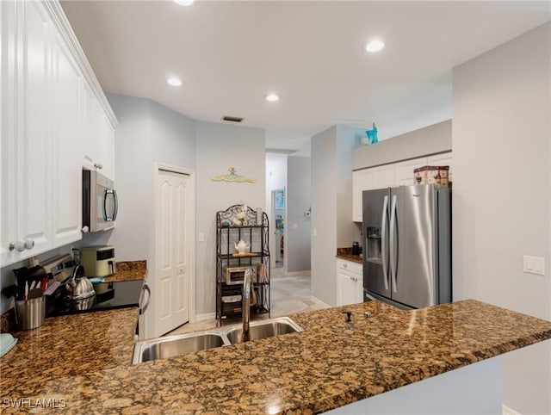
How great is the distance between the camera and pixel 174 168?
3.55m

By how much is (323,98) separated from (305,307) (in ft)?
10.1

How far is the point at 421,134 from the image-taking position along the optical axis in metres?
3.16

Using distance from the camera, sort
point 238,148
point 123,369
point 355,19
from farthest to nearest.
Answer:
1. point 238,148
2. point 355,19
3. point 123,369

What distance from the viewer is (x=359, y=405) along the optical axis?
924 millimetres

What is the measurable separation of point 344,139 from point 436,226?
2160mm

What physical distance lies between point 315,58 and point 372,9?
65cm

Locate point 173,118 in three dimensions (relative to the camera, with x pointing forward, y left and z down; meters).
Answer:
(3.53, 1.24, -1.08)

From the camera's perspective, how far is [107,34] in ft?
6.57

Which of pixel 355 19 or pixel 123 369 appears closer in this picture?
pixel 123 369

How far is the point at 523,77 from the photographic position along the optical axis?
2016 millimetres

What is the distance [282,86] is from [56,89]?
198 cm

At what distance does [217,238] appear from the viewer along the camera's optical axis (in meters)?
4.00

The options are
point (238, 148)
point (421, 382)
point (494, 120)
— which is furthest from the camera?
point (238, 148)

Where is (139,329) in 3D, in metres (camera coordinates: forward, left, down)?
(2.53, 1.18, 1.06)

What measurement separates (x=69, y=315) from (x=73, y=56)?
1.48m

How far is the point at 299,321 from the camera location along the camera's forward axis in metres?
1.33

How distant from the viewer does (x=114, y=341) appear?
4.50 feet

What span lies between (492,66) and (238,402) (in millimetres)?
2757

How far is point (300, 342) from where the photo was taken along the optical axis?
3.34ft

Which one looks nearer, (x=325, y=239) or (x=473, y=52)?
(x=473, y=52)

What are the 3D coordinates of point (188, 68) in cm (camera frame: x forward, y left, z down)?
(249, 75, -119)

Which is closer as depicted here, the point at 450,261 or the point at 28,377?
the point at 28,377
